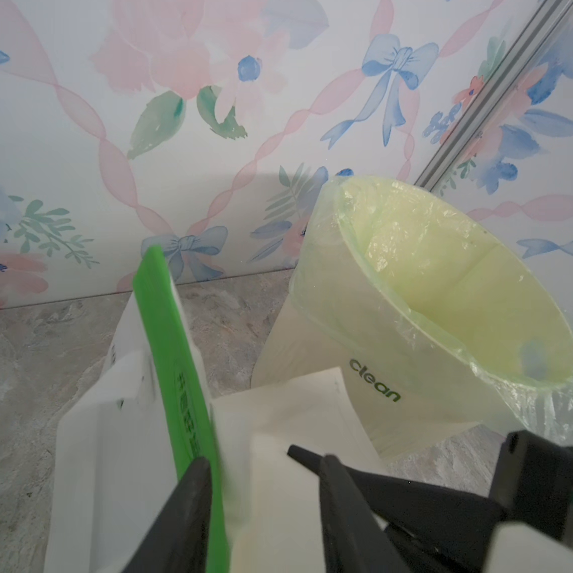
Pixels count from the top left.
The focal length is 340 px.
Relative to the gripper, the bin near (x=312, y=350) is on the right.
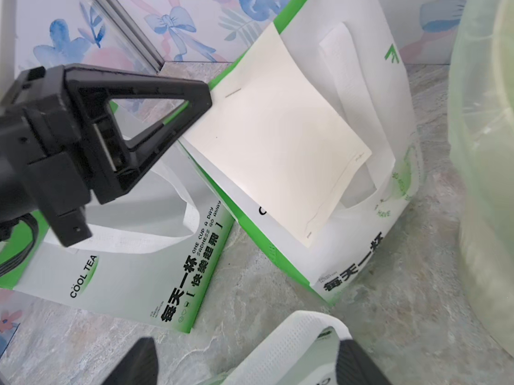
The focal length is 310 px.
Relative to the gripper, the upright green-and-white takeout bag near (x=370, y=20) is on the right.
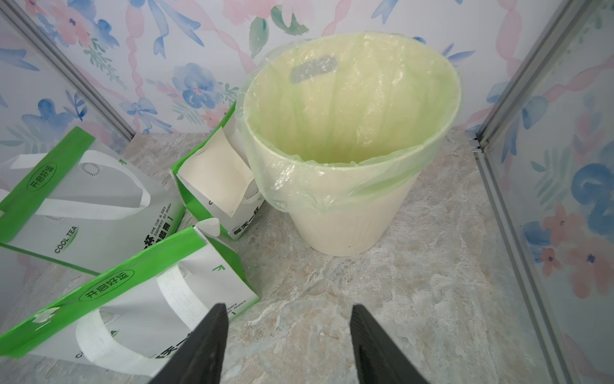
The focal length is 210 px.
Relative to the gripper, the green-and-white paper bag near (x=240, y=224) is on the left.
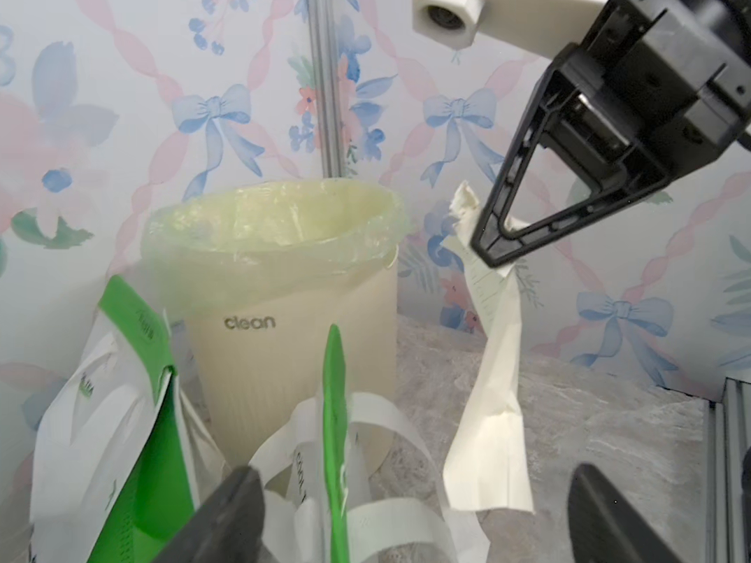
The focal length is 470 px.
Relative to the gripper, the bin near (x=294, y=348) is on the left.
